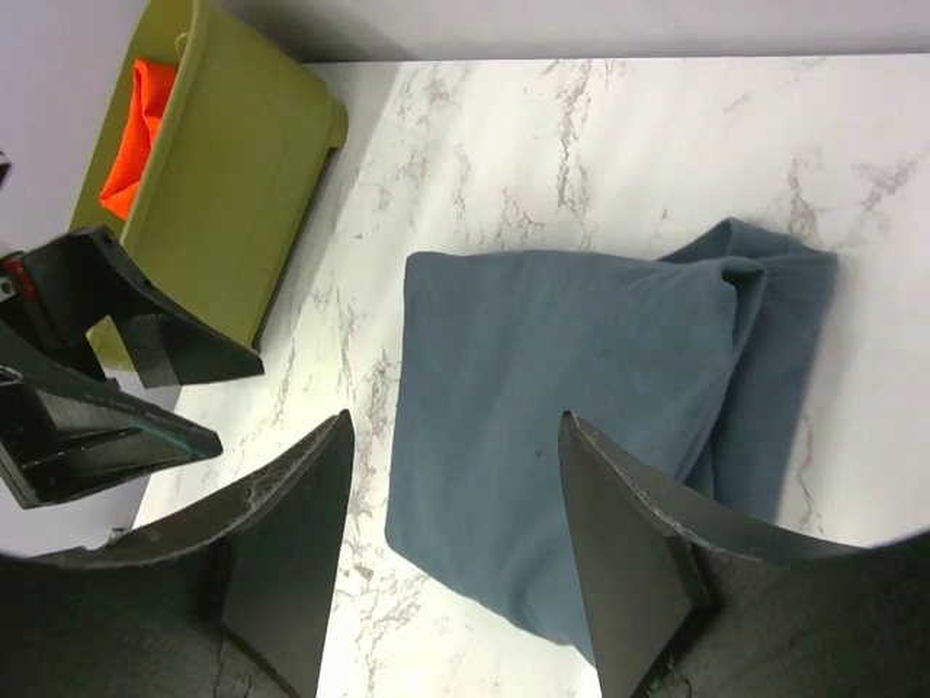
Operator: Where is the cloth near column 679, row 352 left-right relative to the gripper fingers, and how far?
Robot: right 9.1 cm
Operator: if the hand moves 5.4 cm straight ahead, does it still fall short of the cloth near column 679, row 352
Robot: yes
